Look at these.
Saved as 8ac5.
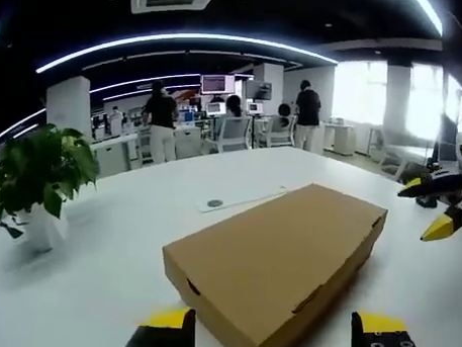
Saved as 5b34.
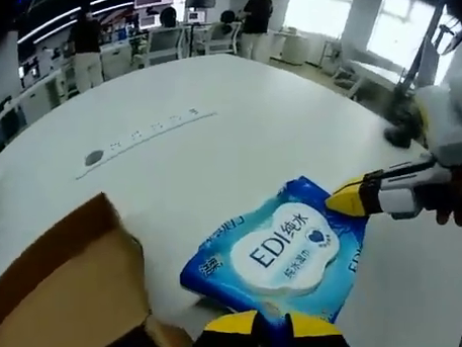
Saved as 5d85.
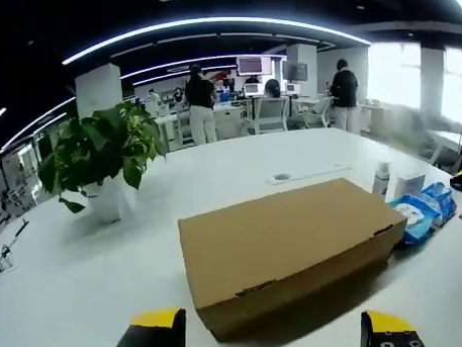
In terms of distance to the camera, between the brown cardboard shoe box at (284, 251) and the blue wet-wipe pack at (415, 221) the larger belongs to the blue wet-wipe pack.
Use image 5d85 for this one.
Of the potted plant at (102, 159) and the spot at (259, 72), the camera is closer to the potted plant at (102, 159).
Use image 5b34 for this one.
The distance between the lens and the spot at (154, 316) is 152 mm.
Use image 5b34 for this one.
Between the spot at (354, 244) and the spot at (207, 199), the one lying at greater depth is the spot at (207, 199).
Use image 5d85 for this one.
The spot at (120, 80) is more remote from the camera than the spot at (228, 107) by 1665 mm.
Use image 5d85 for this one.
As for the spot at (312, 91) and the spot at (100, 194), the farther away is the spot at (312, 91).
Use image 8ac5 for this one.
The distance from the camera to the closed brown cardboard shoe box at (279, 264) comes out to 185 mm.
